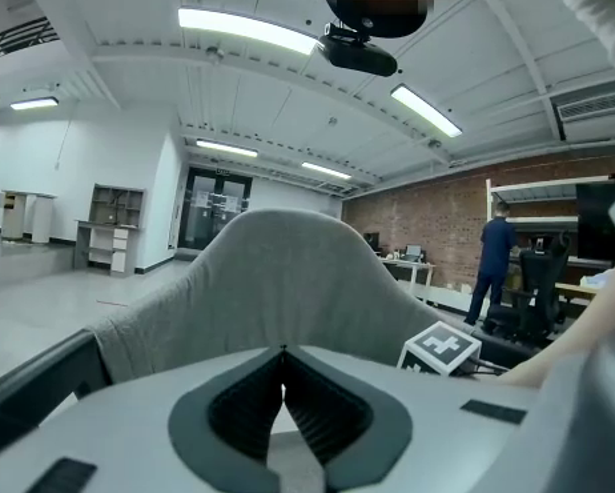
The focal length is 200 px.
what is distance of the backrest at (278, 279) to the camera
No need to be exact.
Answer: I'd estimate 33 centimeters.
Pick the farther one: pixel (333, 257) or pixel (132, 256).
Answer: Pixel (132, 256) is further away.
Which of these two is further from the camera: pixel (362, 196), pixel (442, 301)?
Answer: Pixel (362, 196) is deeper.
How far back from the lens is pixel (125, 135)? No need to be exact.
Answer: The camera is 219 centimeters from pixel (125, 135).
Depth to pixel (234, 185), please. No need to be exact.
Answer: I'd estimate 427 centimeters.
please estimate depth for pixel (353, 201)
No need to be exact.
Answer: Pixel (353, 201) sits about 605 centimeters away.
